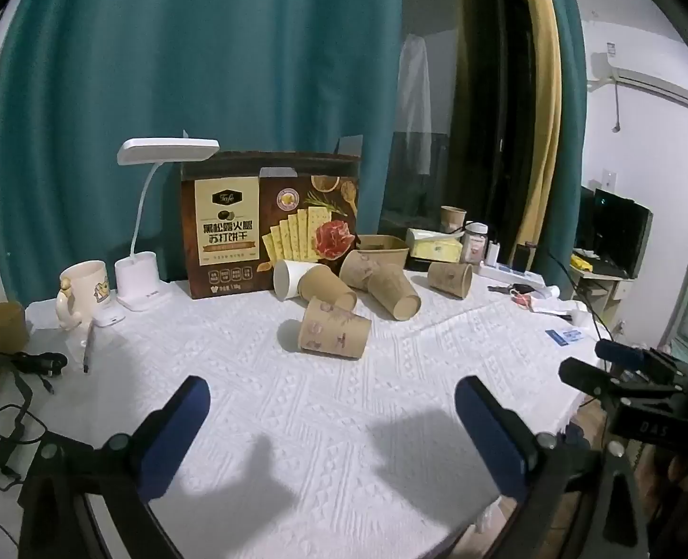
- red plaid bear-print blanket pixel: not found
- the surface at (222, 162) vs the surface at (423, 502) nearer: surface at (423, 502)
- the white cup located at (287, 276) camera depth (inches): 19.0
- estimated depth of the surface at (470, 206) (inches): 49.2
